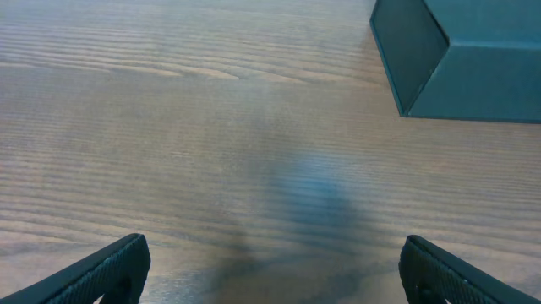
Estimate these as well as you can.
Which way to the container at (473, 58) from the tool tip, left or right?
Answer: Pretty sure it's right.
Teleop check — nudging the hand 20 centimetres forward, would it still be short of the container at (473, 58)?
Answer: No
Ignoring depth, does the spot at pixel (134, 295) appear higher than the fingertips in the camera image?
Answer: No.
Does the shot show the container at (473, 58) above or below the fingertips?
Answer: In the shot, the container at (473, 58) is above the fingertips.
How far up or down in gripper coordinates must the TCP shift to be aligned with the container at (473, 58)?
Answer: Move 4.4 centimetres up.
